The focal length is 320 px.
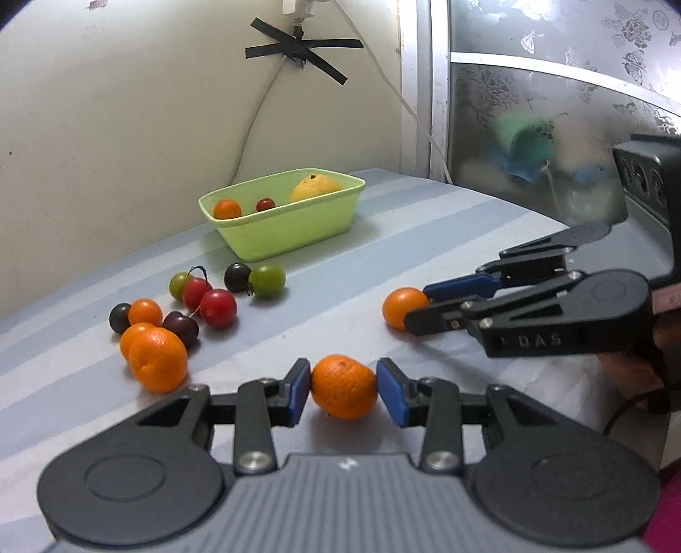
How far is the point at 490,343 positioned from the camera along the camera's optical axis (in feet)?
0.435

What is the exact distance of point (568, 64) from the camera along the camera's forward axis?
316 millimetres

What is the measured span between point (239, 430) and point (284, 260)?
245mm

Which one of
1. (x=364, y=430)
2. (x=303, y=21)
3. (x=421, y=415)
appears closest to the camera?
(x=421, y=415)

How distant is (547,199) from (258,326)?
547 mm

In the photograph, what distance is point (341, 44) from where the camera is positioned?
427mm

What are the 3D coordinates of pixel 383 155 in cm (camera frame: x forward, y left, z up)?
(61.0, -7.4, 28.4)

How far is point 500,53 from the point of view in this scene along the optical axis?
0.398 meters

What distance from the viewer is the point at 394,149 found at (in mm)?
620

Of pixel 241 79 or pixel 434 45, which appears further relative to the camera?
pixel 434 45

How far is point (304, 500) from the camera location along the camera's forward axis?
5.0 cm

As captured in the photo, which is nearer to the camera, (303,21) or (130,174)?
(130,174)

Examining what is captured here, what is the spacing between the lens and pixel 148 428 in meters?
0.064

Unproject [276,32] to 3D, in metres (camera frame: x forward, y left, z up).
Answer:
(0.352, 0.109, 0.395)

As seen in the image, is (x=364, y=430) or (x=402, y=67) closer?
(x=364, y=430)

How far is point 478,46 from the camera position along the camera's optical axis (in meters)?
0.421

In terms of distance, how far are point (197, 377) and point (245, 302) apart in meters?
0.082

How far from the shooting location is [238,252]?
0.977ft

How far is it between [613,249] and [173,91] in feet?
1.620

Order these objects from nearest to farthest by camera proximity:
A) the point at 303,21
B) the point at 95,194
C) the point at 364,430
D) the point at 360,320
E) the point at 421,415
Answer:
the point at 421,415 < the point at 364,430 < the point at 360,320 < the point at 95,194 < the point at 303,21

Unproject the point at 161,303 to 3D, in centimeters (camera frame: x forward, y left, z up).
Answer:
(25.6, 17.1, -1.0)

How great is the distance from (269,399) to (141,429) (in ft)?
0.160

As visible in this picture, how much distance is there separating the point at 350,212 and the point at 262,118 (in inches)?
9.63
